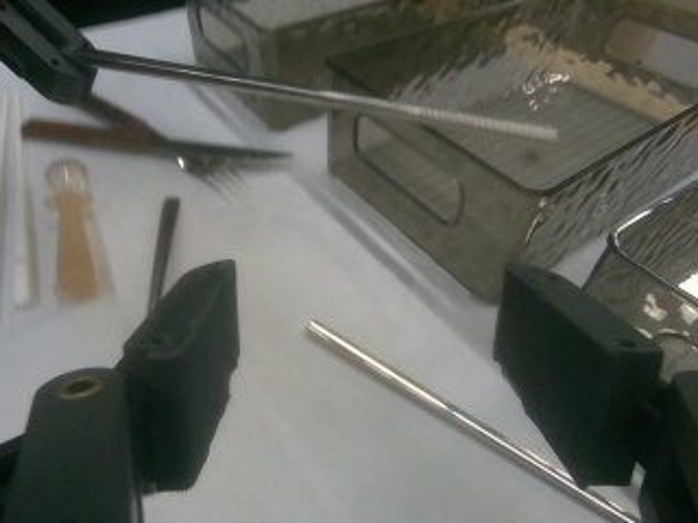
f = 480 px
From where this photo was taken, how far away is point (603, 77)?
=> 16.0in
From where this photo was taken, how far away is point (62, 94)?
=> 7.9in
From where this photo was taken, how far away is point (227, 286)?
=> 3.5in
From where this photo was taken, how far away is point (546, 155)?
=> 13.6in
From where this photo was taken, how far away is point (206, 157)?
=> 12.8in
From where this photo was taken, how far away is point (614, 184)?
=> 9.6in
